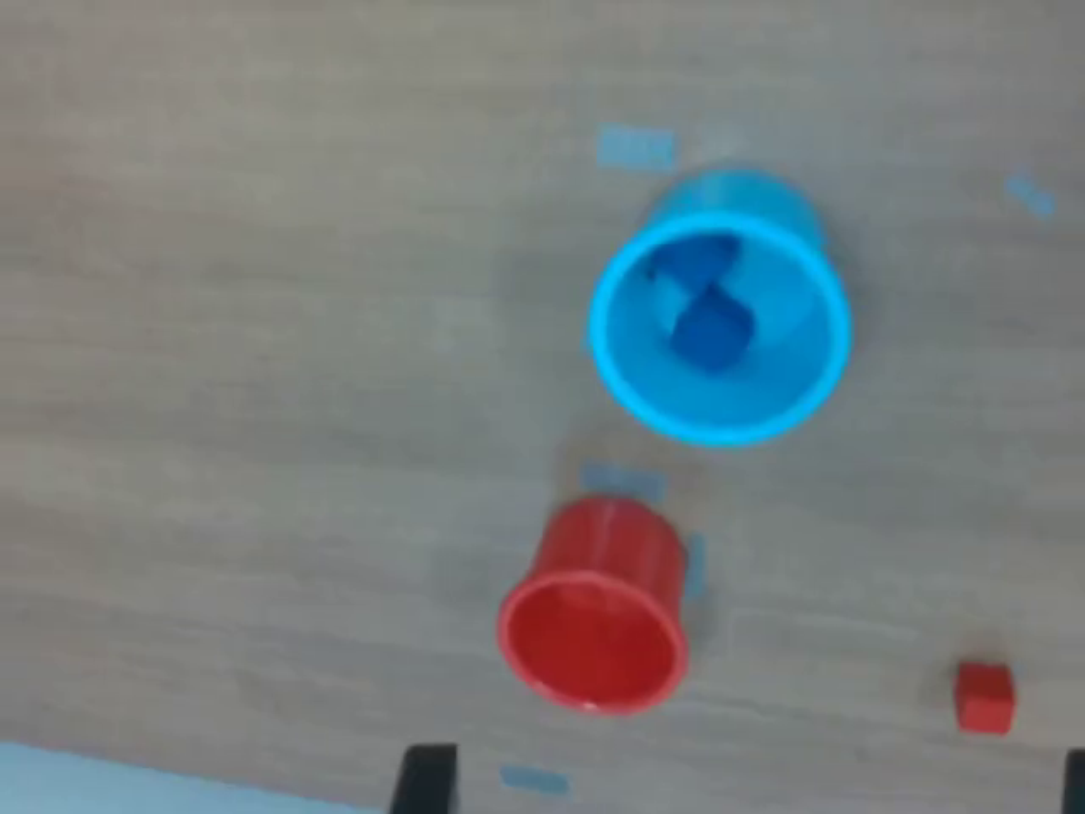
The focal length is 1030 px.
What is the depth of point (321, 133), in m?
0.47
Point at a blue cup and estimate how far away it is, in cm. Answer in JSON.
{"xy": [782, 278], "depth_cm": 45.4}
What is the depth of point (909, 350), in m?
0.47
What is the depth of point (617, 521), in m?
0.53
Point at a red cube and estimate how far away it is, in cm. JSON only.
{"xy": [985, 699], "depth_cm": 53.3}
